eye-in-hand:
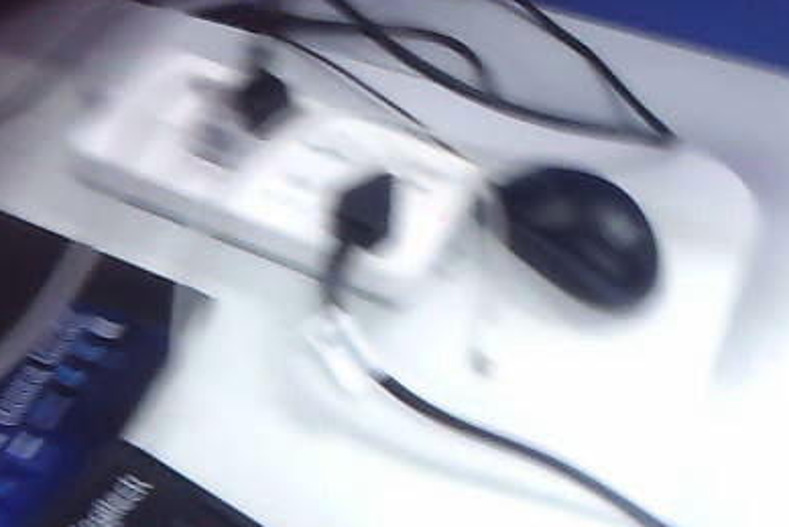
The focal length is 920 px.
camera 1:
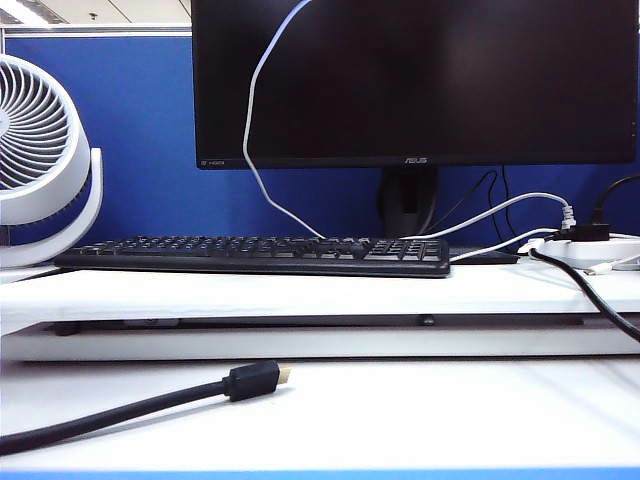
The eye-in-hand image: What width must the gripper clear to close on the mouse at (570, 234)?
63 mm
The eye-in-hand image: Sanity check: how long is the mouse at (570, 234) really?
101 mm
